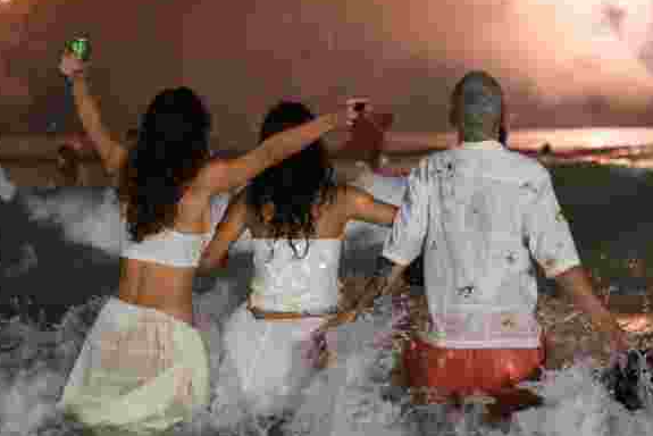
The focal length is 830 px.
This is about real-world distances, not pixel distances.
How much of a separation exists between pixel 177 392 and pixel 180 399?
0.13 feet

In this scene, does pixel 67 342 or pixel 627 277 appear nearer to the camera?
pixel 67 342

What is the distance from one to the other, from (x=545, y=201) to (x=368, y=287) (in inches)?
35.4

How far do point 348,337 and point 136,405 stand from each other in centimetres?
111

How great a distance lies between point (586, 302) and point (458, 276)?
57cm

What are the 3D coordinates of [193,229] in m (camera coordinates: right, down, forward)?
(-0.65, 0.06, 4.09)

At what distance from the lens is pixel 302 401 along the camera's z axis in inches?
171

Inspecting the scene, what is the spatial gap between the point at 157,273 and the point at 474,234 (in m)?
1.58

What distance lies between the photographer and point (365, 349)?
4.48 m

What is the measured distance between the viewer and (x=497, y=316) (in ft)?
11.9

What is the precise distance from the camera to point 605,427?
3.77 meters

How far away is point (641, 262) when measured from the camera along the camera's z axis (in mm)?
10821

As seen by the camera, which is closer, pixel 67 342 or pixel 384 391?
pixel 384 391

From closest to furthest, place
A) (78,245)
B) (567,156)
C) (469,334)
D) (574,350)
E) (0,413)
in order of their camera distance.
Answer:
(469,334)
(0,413)
(574,350)
(78,245)
(567,156)

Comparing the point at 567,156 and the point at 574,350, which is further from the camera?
the point at 567,156

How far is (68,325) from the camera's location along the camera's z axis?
7584 mm

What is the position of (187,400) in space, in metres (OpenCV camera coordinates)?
(-0.70, 0.92, 4.24)

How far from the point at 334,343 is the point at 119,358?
108cm

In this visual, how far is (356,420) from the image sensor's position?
4.15 meters

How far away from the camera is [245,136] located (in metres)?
50.5

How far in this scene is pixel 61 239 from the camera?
570 inches

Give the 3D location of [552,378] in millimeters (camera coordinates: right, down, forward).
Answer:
(1005, 714, 3702)

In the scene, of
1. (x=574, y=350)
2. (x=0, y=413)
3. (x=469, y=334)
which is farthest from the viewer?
(x=574, y=350)
